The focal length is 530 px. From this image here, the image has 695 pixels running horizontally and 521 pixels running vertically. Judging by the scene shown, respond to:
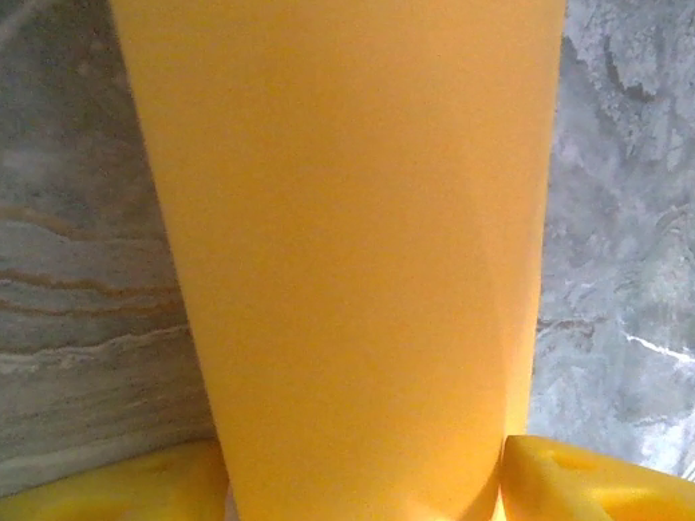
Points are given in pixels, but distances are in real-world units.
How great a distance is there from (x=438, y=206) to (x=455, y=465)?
43mm

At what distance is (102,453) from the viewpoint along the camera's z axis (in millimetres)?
79

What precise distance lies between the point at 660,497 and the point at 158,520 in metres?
0.066

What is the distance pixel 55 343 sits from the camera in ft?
0.228

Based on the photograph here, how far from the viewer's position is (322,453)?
0.075 m

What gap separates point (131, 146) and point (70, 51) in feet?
0.042

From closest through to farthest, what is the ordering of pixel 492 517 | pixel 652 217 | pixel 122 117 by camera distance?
pixel 122 117 < pixel 492 517 < pixel 652 217

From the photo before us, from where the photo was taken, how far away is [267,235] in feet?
0.205

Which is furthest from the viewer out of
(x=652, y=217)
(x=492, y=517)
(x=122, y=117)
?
(x=652, y=217)

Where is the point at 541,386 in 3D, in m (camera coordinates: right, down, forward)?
(0.064, 0.042, 0.172)

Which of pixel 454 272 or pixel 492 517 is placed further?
pixel 492 517

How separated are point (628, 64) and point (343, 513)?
13.8 centimetres

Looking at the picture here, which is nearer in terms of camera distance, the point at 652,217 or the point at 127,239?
the point at 127,239

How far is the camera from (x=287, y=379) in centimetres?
7.0

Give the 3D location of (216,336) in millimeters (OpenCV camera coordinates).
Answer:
(-17, 10, 69)

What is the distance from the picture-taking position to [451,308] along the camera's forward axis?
72 millimetres

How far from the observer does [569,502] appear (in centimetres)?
6.6

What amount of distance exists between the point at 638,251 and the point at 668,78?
0.060 metres

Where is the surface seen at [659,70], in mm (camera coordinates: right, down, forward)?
(94, -57, 157)

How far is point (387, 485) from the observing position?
0.259 ft

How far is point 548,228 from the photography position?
0.143 metres
